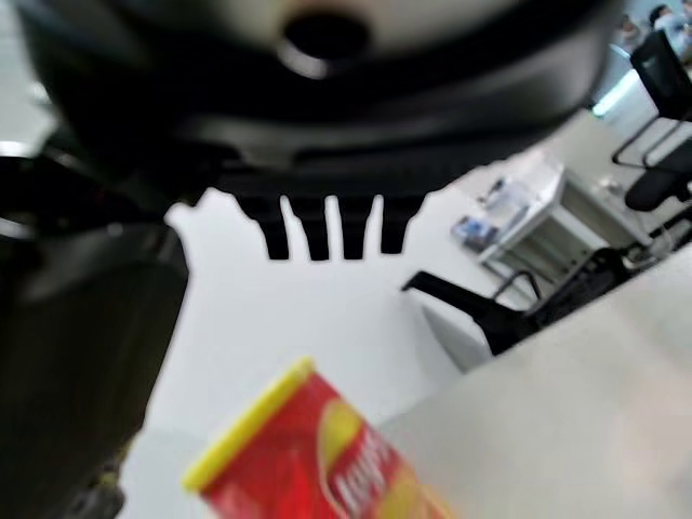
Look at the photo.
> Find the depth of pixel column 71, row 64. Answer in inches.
1.8 inches
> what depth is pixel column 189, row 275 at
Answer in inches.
2.7 inches
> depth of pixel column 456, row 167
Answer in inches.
2.6 inches
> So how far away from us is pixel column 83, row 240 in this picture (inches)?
2.1 inches
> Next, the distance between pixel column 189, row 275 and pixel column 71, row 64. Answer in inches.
1.5 inches
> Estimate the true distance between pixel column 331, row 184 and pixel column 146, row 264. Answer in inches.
1.5 inches
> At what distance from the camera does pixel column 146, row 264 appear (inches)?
2.2 inches
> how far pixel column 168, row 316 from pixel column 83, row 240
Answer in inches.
0.8 inches
